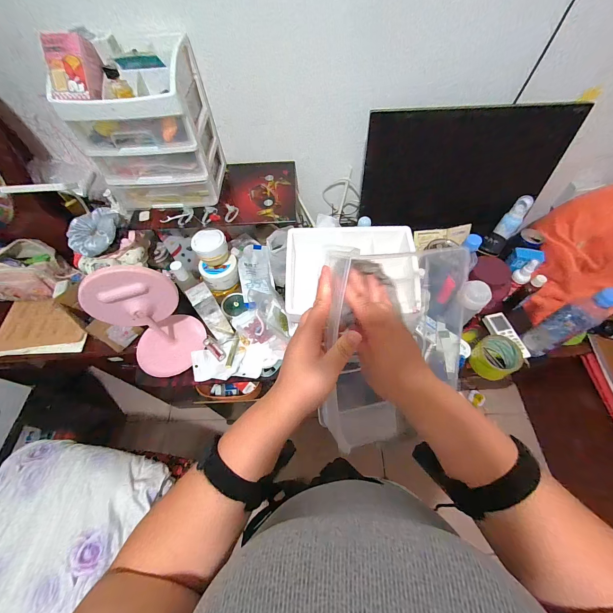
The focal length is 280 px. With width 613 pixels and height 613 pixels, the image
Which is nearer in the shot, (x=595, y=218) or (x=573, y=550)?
(x=573, y=550)

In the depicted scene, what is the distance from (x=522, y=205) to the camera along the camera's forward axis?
0.677 metres

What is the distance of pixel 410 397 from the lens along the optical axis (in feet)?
0.913

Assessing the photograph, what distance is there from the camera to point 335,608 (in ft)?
0.530

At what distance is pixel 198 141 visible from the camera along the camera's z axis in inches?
23.82

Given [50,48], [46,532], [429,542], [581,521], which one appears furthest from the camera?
[46,532]

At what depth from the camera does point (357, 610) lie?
0.526 feet

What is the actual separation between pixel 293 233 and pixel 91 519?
2.343 ft

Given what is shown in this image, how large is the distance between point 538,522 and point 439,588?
12.0 centimetres

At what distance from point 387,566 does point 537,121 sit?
3.039 feet

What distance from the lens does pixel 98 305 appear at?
53.7cm

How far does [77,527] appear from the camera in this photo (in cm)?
55.9

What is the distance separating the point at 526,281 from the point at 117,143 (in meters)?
0.964

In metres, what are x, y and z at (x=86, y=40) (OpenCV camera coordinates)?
(-0.379, -0.456, 0.493)

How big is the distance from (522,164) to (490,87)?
0.667ft

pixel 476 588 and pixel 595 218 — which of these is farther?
pixel 595 218

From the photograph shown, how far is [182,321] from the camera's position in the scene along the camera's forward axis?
0.775 metres

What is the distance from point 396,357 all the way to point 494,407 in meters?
1.308

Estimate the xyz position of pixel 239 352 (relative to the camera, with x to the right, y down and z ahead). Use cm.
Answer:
(-16.3, 11.1, 67.8)

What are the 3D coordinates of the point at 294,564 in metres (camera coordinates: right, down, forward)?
(-0.008, 0.173, 0.185)

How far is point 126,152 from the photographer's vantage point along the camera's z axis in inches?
23.65

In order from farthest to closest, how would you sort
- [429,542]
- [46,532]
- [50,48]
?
1. [46,532]
2. [50,48]
3. [429,542]

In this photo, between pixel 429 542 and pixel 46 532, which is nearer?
pixel 429 542
